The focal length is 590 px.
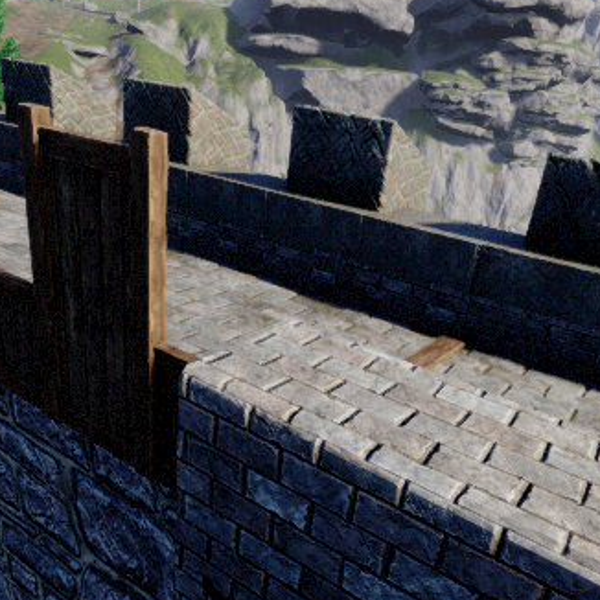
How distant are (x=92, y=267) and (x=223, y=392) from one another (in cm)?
154

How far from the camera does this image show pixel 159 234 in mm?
3374

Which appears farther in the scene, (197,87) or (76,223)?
(197,87)

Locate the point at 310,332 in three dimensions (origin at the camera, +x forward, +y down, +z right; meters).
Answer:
(3.43, 0.20, 0.06)

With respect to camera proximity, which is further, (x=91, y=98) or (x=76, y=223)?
(x=91, y=98)

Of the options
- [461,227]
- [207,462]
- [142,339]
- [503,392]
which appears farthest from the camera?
[461,227]

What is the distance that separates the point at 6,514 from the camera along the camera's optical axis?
5.60m

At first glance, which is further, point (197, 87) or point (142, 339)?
point (197, 87)

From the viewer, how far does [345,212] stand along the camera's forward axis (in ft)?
22.1

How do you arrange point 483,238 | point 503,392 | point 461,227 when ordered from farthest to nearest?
point 461,227, point 483,238, point 503,392

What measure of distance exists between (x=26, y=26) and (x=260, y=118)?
1248 inches

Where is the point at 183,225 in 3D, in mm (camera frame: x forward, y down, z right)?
(8280, -990, -1599)

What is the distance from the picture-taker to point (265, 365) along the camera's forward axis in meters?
2.97

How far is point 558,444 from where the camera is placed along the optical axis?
2540 mm

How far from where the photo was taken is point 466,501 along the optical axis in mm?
2113

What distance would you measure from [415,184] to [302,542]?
5.50 metres

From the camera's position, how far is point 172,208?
8.33 meters

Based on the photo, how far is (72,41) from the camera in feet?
252

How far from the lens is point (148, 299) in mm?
3459

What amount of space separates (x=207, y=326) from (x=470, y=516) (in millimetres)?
4136

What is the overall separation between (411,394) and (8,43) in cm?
2767

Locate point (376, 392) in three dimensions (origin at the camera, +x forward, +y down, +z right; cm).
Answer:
(282, 46, 37)

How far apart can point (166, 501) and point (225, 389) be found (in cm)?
171
